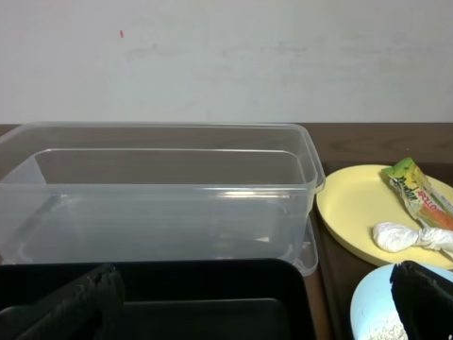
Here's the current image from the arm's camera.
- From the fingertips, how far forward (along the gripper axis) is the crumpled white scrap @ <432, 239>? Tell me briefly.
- 17.6 cm or so.
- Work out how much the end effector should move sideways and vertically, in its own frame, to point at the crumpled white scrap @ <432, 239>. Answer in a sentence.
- It's 18.0 cm to the right and 12.6 cm down.
